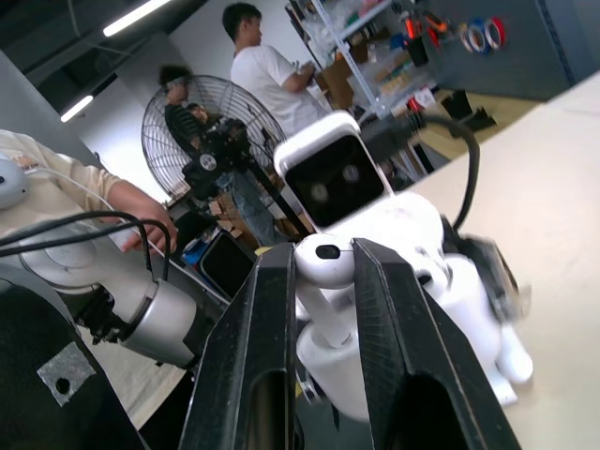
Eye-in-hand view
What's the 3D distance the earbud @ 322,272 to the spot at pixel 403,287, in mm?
27 millimeters
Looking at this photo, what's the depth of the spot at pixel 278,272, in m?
0.077 meters
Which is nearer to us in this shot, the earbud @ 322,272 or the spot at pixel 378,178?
The earbud @ 322,272
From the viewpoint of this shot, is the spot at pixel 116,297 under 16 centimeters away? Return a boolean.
False
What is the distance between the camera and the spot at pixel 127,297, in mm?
319 millimeters
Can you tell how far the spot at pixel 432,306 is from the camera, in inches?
2.7 inches
